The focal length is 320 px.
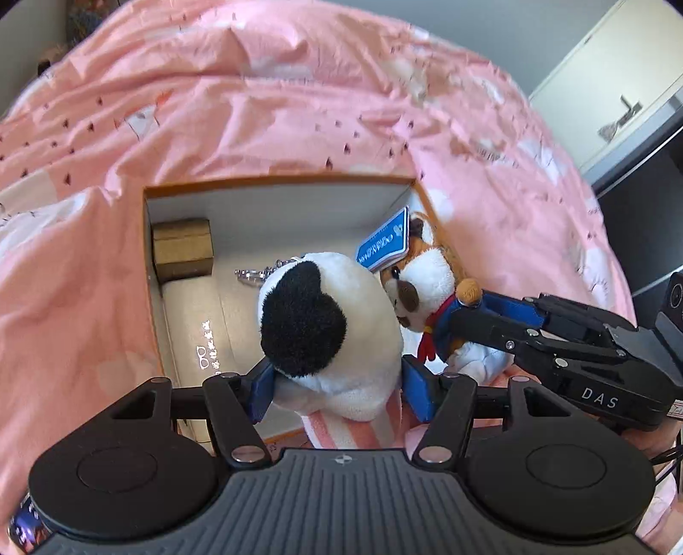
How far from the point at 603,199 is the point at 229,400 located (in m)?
2.430

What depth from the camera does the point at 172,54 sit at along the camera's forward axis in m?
0.383

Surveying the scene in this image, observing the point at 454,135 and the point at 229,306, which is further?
the point at 454,135

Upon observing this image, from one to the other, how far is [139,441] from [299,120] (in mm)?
474

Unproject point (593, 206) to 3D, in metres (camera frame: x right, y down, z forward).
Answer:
(0.812, -0.249, 0.758)

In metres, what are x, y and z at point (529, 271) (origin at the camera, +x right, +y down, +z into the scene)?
(0.279, -0.019, 0.412)

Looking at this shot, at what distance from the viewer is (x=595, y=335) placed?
0.154 meters

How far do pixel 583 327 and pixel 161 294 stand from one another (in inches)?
14.00

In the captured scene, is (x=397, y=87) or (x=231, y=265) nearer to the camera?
(x=231, y=265)

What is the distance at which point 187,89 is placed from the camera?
0.392 m

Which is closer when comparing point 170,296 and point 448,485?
point 448,485

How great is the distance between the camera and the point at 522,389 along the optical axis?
0.272ft

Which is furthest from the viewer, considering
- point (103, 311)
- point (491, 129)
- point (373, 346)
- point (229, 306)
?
point (491, 129)

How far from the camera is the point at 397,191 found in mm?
363

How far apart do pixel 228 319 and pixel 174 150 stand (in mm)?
221

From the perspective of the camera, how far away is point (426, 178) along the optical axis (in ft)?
1.524

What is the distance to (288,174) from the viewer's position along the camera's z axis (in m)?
0.275

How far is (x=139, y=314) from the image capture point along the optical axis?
0.886 ft

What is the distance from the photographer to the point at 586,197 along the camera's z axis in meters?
0.773

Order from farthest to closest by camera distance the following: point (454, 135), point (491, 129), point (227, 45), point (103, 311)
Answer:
point (491, 129) > point (454, 135) > point (227, 45) > point (103, 311)

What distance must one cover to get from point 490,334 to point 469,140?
622 millimetres

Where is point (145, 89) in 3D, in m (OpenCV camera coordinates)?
(-0.305, -0.304, 0.355)

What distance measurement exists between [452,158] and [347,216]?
23.9 cm
